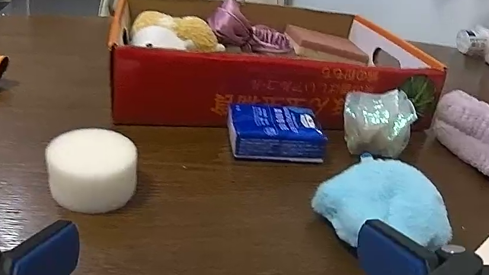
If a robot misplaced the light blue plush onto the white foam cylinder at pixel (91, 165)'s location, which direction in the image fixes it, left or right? Right.
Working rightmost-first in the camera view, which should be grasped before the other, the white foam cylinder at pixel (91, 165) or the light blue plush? The light blue plush.
